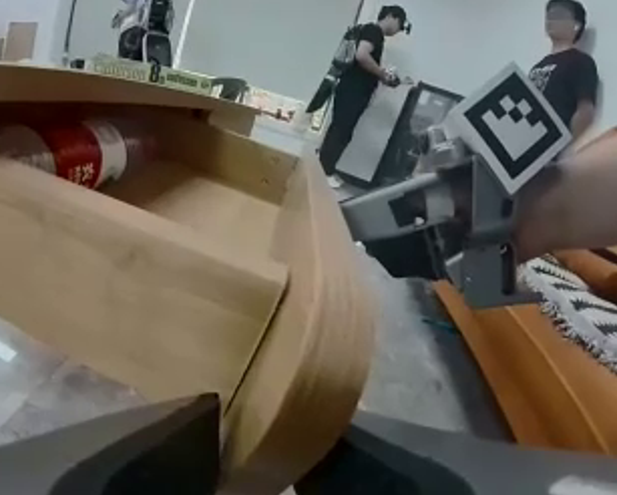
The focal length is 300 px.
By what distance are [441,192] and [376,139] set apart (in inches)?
121.27

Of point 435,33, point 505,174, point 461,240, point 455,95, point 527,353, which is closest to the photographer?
point 505,174

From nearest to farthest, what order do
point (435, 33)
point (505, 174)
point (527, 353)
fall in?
point (505, 174) < point (527, 353) < point (435, 33)

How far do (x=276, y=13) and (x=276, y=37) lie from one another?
26.4 centimetres

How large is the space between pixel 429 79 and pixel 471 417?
3.020 metres

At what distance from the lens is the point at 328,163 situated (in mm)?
2642

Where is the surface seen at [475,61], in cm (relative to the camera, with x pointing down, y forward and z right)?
(-177.4, 257.2, 166.5)

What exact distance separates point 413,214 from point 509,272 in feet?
0.319

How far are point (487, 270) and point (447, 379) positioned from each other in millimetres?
699

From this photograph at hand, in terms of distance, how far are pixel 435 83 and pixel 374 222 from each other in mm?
3219

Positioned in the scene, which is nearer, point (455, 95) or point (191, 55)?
point (455, 95)

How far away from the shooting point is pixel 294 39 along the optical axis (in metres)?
2.809

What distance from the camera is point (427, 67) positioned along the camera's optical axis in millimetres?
2710

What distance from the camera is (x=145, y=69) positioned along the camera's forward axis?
507mm

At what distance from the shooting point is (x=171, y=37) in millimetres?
2777

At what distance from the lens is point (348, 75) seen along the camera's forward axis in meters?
2.246

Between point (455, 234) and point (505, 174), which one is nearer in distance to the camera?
point (505, 174)

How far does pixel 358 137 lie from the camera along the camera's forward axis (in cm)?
305.5

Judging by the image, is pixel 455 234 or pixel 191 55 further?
pixel 191 55

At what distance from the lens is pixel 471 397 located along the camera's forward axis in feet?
2.428

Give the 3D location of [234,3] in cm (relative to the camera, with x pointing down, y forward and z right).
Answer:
(-262.8, 266.4, -69.8)

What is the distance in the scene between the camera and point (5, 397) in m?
0.293

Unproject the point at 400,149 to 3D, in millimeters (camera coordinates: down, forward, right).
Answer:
(-802, 2458, 777)
